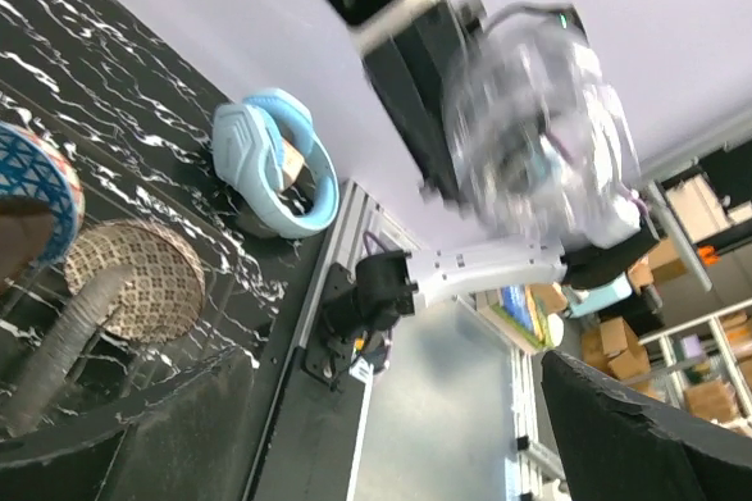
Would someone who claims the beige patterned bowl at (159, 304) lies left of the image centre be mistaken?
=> no
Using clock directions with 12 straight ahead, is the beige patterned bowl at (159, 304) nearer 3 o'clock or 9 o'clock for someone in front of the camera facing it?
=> 3 o'clock
